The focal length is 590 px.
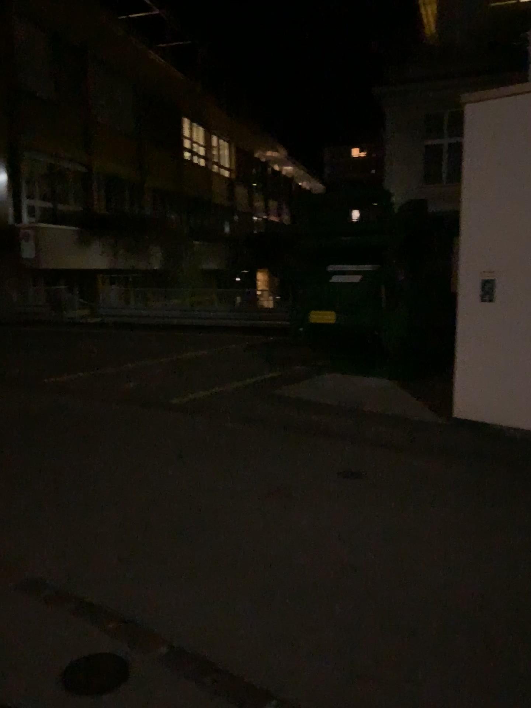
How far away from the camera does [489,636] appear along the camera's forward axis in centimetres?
269

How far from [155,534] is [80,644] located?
1.14 meters

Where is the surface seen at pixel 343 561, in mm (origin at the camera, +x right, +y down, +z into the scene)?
(447, 1223, 3355)

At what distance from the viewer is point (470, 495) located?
4445 millimetres

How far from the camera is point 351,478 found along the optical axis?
4758 mm

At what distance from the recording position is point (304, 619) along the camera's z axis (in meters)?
2.77

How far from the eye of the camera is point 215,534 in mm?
3684

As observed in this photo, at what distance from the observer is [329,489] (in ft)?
14.8

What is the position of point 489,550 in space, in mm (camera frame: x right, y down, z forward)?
(1349, 1223, 3535)

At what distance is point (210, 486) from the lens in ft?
14.8

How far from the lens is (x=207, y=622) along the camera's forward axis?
2729 mm

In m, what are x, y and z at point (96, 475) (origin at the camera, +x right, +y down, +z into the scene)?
(-1.33, 1.03, 4.68)

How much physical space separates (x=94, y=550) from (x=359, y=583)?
1527mm

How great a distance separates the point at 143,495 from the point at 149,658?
74.6 inches

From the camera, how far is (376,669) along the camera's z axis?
2436mm
